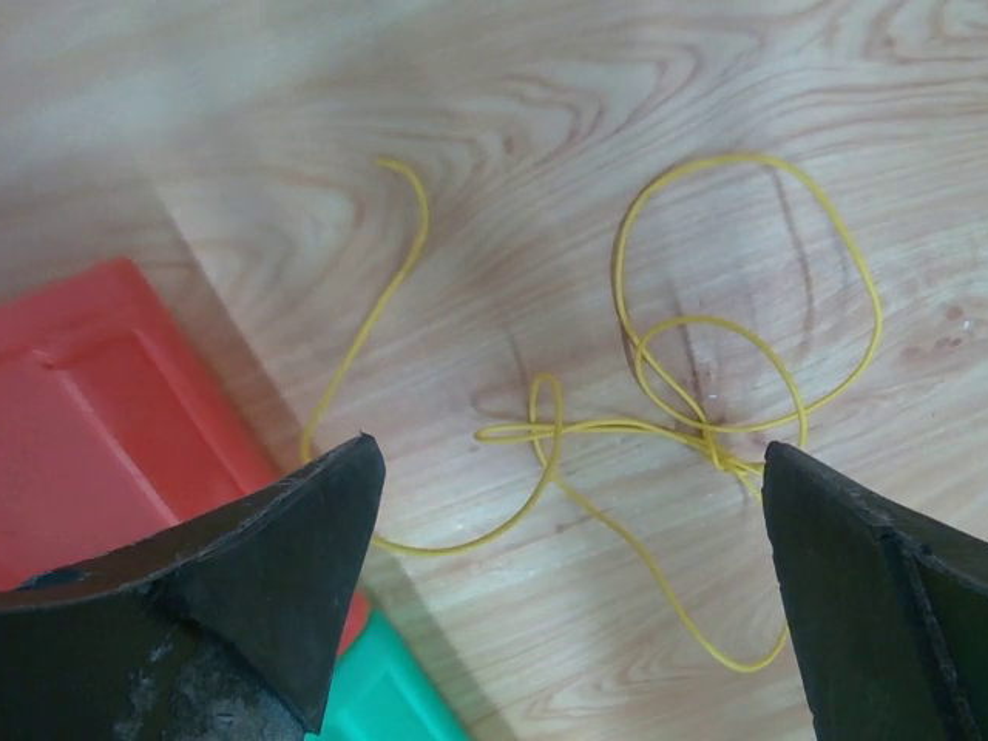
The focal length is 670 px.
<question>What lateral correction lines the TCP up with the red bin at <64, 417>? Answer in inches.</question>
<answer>4.6 in to the left.</answer>
